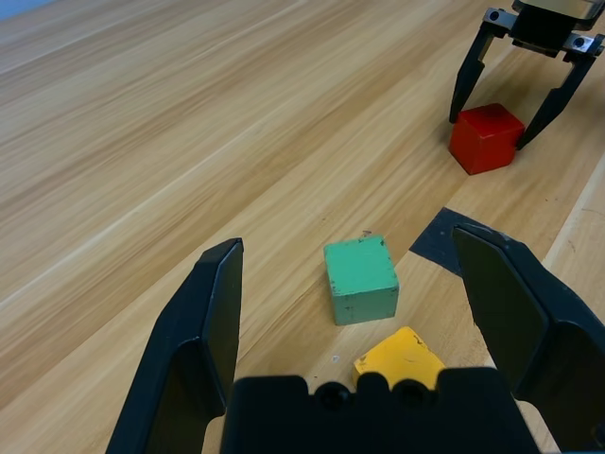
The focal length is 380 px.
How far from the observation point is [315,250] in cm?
29.0

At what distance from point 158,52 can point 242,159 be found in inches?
10.35

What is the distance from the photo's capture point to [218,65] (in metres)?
0.480

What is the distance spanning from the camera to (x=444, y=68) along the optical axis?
1.428 ft

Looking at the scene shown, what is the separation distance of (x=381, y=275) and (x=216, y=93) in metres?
0.326

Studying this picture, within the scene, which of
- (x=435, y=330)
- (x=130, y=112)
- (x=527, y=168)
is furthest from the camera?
(x=130, y=112)

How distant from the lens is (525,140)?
0.990 feet

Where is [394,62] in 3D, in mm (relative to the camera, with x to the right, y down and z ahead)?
(113, -205, 457)

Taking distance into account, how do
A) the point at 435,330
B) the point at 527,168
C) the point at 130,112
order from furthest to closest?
the point at 130,112, the point at 527,168, the point at 435,330

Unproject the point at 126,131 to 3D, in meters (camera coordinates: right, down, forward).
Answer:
(-0.192, -0.106, 0.403)

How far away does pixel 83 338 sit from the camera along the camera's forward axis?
0.835ft

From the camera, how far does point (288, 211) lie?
1.048ft

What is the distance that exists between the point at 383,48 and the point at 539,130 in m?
0.256

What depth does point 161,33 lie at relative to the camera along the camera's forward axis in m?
0.545

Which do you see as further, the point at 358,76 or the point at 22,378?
the point at 358,76

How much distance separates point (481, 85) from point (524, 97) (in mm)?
46

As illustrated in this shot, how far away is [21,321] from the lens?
0.266 meters

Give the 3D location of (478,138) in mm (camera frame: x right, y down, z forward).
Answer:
(143, -74, 302)

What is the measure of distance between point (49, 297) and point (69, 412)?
0.093 meters

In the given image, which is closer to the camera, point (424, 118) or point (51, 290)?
point (51, 290)

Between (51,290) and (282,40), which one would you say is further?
(282,40)

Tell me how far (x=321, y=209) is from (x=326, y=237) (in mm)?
31

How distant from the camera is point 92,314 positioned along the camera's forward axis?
0.266 meters
